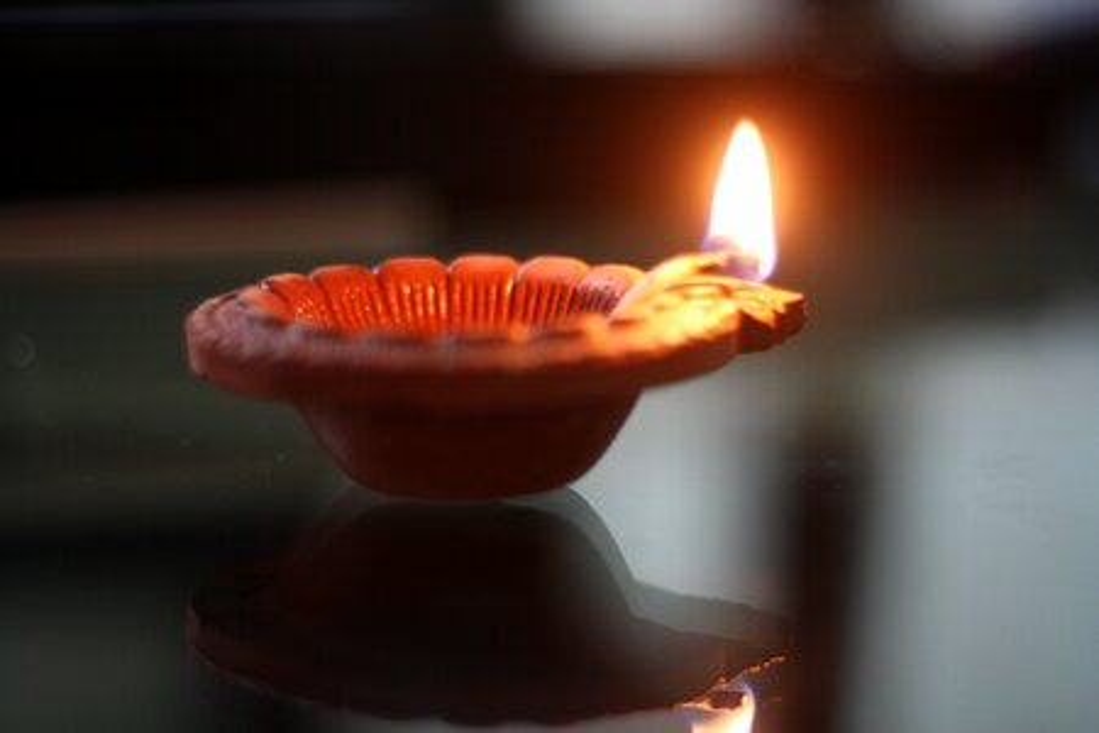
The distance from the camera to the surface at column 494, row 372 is 265 mm.
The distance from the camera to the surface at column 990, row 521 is 305 mm.
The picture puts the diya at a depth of 267 mm.
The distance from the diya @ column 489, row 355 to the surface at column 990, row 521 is 78 mm.
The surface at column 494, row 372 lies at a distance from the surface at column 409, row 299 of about 64 mm.
